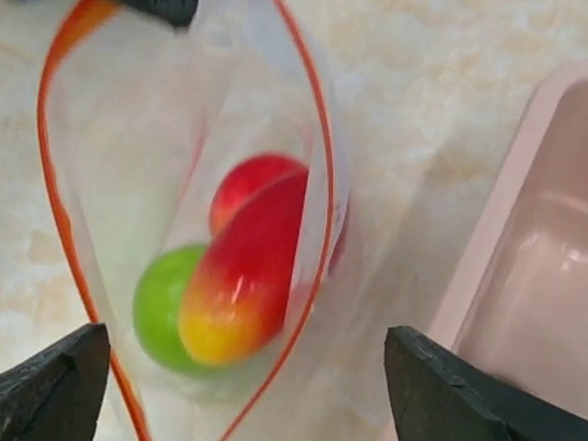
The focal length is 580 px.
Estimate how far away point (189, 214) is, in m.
0.439
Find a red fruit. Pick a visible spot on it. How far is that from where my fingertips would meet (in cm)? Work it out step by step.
Where the fingertips would meet: at (247, 334), depth ≈ 14.9 cm
Red fruit: at (260, 170), depth ≈ 35.8 cm
Forward = object depth - fingertip depth = 35.8 - 14.9 = 20.9 cm
Right of the fingertips ≈ 0.2 cm
Down from the fingertips ≈ -7.3 cm
Total distance = √(forward² + right² + down²) = √(20.9² + 0.2² + (-7.3)²) = 22.1 cm
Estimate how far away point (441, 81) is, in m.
0.453
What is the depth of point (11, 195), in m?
0.471
